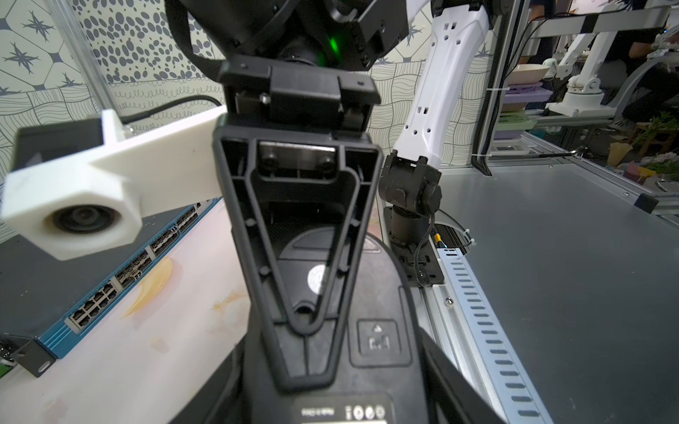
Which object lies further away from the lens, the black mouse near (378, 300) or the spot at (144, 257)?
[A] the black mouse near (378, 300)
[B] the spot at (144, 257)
[B]

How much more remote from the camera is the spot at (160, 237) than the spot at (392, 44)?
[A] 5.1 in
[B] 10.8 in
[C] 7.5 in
[B]

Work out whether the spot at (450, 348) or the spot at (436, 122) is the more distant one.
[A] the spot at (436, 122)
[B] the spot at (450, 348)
[A]

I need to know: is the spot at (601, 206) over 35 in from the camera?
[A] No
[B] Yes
[A]

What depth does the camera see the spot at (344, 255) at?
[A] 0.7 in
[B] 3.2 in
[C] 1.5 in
[B]

